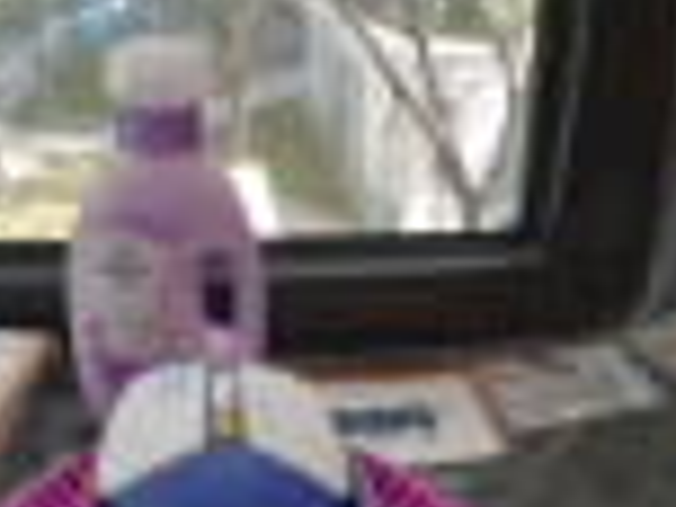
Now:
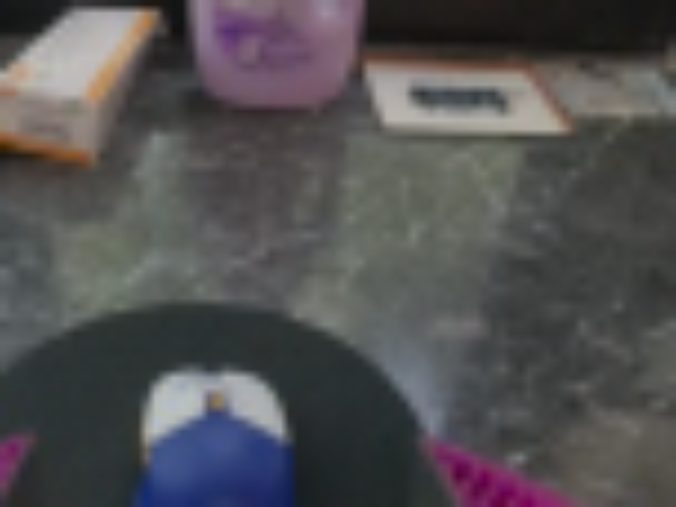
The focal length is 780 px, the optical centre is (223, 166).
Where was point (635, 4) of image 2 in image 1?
[589, 278]
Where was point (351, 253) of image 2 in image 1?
out of view
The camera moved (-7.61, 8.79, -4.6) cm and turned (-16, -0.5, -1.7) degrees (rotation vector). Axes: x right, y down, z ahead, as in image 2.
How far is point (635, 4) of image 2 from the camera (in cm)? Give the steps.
In image 1: (589, 278)
Lens distortion: too large to triangulate
Estimated depth ≈ 67.0 cm
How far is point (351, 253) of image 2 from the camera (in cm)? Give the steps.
In image 1: out of view, so can't triangulate
Estimated depth ≈ 45.9 cm
